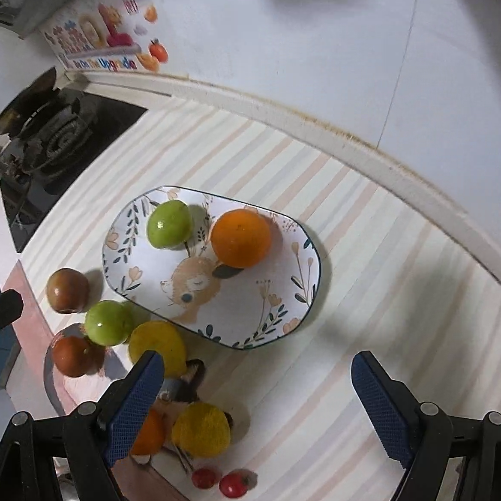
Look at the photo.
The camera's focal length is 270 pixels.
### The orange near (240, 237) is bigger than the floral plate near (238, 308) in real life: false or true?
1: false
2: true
1

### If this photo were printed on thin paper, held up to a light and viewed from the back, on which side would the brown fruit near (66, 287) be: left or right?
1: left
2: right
2

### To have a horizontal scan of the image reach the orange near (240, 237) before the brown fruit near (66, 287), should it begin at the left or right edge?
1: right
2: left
1

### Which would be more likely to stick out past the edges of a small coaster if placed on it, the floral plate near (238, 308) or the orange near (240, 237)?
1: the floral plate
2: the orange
1

